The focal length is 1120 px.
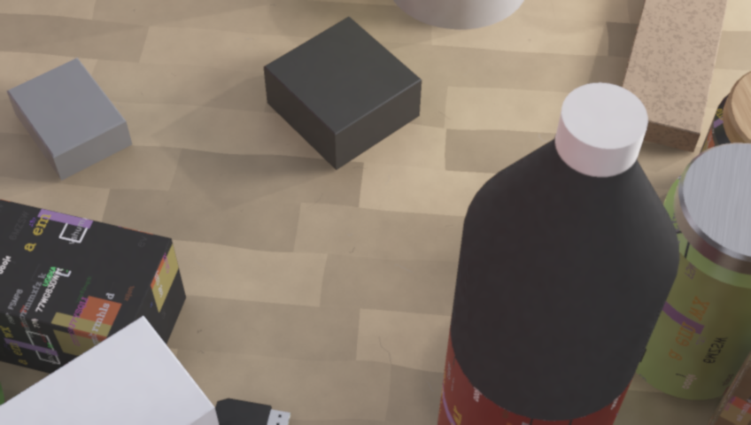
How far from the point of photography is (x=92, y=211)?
74.7 centimetres

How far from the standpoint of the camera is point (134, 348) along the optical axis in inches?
22.99

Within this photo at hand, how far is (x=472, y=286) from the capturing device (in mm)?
453

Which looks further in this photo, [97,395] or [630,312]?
[97,395]

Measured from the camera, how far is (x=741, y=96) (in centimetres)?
66.6

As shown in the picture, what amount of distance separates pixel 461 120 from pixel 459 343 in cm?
32.1

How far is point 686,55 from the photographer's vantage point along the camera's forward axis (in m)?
0.804

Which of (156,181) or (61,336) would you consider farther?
(156,181)

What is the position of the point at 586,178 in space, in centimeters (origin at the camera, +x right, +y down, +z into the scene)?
(7.5, -1.2, 39.9)

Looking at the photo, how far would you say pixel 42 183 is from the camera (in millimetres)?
759

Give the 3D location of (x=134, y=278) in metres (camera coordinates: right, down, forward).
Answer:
(-0.137, 0.037, 0.636)

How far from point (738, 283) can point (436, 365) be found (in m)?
0.197

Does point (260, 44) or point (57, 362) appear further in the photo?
point (260, 44)

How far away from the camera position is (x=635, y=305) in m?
0.431

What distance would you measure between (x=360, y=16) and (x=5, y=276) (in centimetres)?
34.7

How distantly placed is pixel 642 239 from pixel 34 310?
356 millimetres

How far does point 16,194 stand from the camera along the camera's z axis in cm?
75.4
